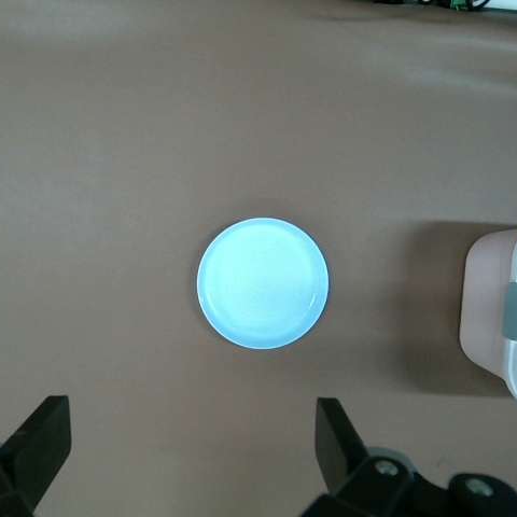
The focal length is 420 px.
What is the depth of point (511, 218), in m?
0.62
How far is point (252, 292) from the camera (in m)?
0.60
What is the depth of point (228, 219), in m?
0.61
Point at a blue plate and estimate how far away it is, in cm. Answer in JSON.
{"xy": [263, 284], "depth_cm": 60.4}
